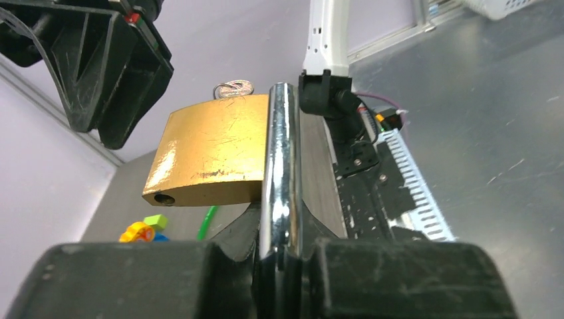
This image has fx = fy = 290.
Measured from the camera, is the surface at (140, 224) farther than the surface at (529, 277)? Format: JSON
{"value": true}
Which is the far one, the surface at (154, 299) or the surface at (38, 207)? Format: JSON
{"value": "surface at (38, 207)"}
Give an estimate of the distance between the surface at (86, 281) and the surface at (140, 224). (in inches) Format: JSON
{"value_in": 23.3}
